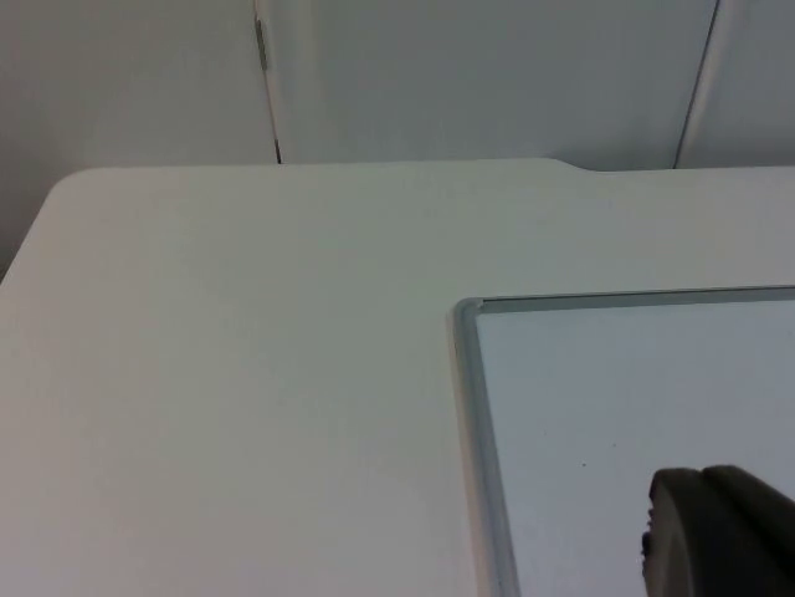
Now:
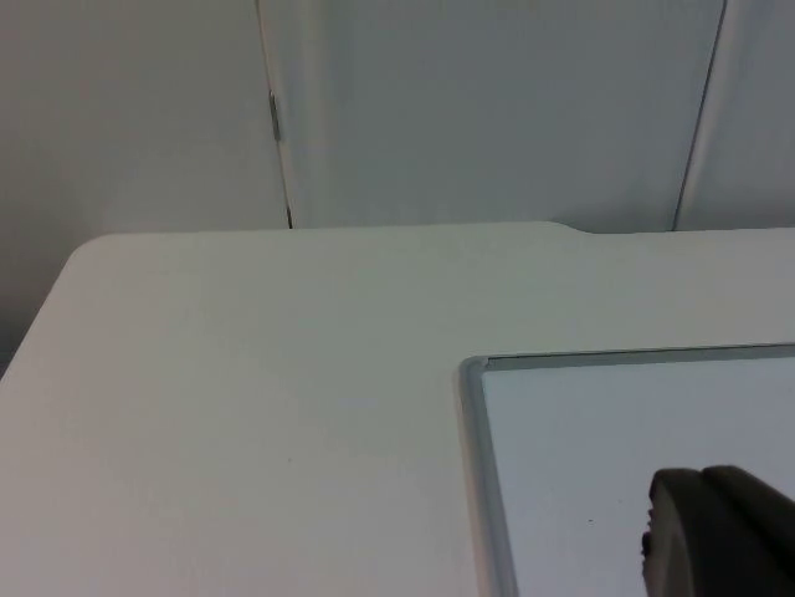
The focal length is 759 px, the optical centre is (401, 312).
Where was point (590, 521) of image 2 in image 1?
[585, 467]
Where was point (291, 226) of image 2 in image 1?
[280, 162]
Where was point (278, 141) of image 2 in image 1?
[265, 69]
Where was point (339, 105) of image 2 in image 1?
[330, 31]
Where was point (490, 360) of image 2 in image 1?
[485, 301]
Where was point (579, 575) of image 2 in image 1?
[573, 520]
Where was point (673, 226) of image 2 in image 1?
[675, 165]
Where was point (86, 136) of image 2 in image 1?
[62, 62]
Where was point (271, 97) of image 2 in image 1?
[257, 22]
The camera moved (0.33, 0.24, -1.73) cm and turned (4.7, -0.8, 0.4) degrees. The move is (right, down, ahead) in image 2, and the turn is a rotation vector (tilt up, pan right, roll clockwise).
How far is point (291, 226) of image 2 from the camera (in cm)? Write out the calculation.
In image 1: (280, 162)
Lens distortion: small
Corrected for the turn = (280, 162) rotated by (-4.7, 0.8, -0.4) degrees = (291, 227)
Disparity in y = 227 - 226 = 1 px, too small to triangulate
Depth by eye: about 78.3 cm
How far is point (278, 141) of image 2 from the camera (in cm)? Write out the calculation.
In image 1: (265, 69)
Lens distortion: small
Corrected for the turn = (265, 69) rotated by (-4.7, 0.8, -0.4) degrees = (277, 137)
Disparity in y = 137 - 141 = -4 px, too small to triangulate
Depth by eye: about 72.3 cm
